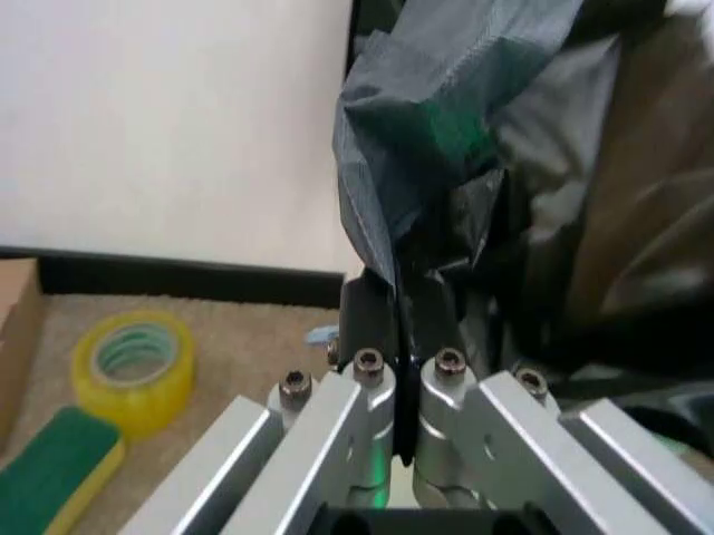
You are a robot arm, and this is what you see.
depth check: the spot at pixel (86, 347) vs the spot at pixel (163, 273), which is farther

the spot at pixel (163, 273)

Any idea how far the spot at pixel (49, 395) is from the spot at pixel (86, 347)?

5.5 centimetres

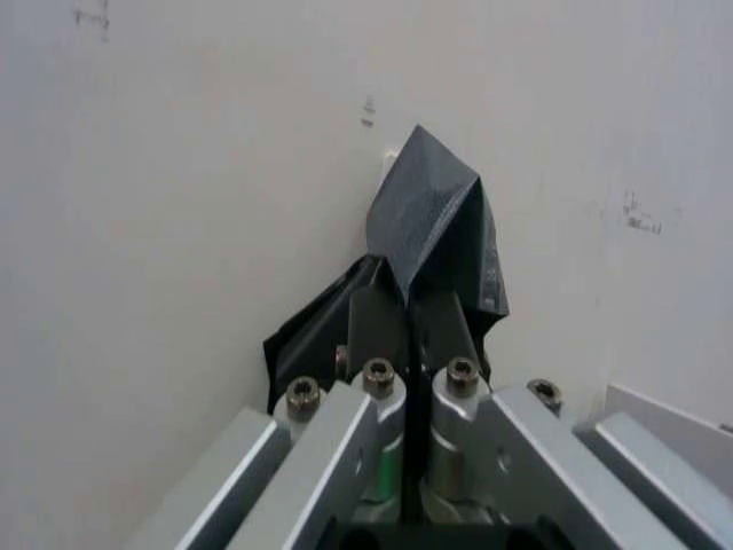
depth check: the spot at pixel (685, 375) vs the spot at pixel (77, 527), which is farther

the spot at pixel (685, 375)

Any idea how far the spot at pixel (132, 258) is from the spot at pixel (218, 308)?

8.8 centimetres

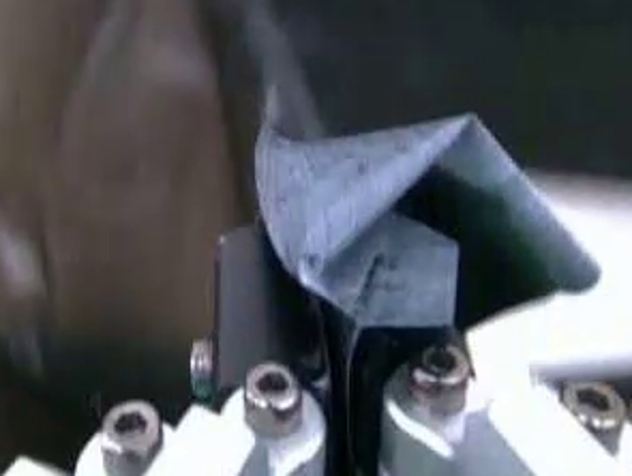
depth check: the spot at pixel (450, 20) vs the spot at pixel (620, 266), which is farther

the spot at pixel (620, 266)

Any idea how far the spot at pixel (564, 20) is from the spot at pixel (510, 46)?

3.2 centimetres

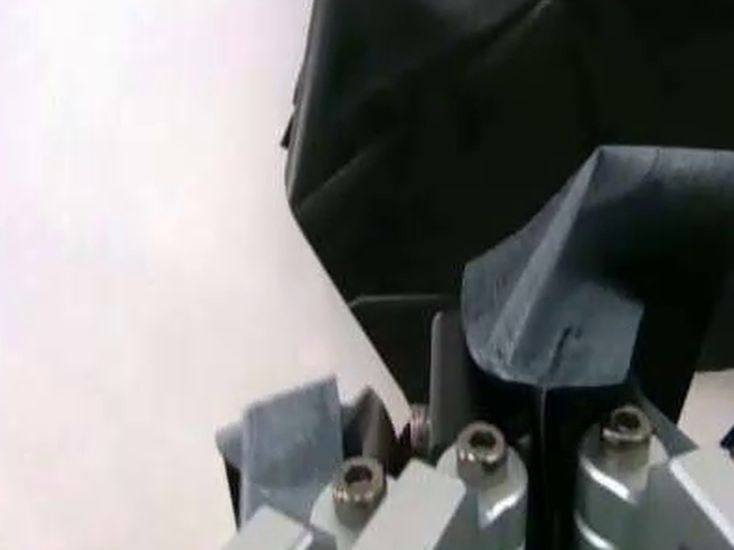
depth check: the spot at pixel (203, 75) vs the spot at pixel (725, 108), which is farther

the spot at pixel (203, 75)

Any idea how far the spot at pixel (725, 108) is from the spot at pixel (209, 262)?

35.8 centimetres

